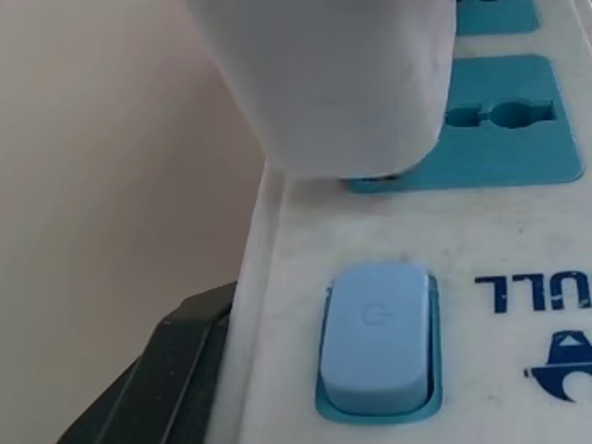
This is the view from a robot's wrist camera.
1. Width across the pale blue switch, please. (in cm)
1.1 cm
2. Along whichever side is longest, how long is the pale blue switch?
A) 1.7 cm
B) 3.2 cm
A
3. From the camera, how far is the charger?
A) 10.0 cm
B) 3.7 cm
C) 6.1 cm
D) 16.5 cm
C
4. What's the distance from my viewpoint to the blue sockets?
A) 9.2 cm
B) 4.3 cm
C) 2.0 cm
A
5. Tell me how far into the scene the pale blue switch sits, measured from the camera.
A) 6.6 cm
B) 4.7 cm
A
